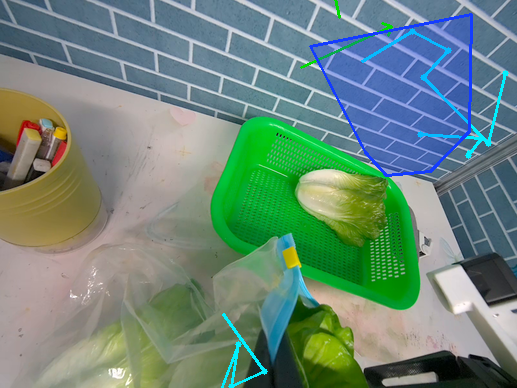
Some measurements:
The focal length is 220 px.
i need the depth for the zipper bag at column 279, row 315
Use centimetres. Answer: About 8.4 cm.
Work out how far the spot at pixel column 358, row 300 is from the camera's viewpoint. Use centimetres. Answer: Looks like 40.6 cm.
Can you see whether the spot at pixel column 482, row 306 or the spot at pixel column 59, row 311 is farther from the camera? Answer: Probably the spot at pixel column 59, row 311.
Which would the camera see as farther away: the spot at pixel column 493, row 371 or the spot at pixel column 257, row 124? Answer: It would be the spot at pixel column 257, row 124.
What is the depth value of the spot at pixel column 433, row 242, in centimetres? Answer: Maybe 56.6 cm.
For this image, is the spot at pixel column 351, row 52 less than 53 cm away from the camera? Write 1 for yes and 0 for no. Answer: 1
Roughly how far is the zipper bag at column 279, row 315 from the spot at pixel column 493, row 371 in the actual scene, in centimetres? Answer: It's about 15.3 cm.
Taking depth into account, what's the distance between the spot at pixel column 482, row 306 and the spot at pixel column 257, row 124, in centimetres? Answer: Close to 37.0 cm.
